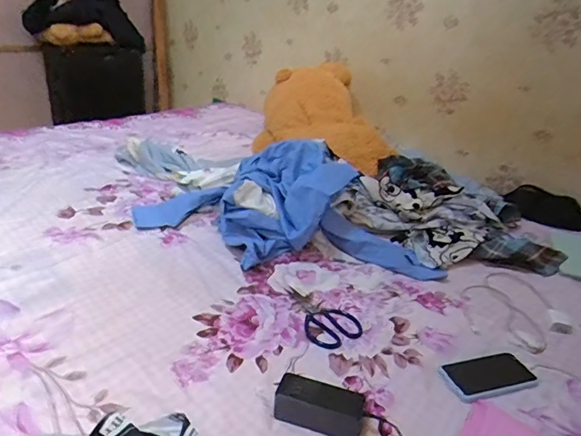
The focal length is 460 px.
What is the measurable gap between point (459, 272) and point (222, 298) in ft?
1.907

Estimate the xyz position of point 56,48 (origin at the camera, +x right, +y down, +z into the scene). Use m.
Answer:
(-1.093, -0.789, 2.121)

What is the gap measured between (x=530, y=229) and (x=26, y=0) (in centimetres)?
226.3

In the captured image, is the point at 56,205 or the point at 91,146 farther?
the point at 91,146

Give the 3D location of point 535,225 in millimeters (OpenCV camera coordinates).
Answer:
(746, 24, 1384)

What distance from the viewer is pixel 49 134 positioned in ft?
5.406

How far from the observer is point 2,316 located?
79.1 centimetres

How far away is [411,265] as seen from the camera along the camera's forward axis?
1097mm

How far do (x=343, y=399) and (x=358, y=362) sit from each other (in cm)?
12.6

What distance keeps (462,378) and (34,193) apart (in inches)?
44.80

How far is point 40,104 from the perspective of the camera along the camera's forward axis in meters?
2.284

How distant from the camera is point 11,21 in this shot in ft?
6.722

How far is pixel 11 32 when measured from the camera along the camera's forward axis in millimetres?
2070

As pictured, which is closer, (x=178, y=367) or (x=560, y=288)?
(x=178, y=367)

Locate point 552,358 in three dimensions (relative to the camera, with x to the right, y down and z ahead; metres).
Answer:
(0.496, 0.266, 0.863)

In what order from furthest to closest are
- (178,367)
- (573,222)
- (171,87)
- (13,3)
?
(171,87) > (13,3) > (573,222) > (178,367)

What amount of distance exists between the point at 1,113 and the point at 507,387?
241.1cm

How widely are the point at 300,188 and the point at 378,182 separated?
29.5cm

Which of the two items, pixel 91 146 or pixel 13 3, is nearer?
pixel 91 146

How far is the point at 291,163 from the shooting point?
1.103 m

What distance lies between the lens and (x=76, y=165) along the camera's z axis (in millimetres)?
1409

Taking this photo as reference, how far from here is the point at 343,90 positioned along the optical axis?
152.6cm

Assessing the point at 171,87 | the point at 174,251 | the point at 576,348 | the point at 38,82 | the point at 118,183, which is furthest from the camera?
the point at 171,87
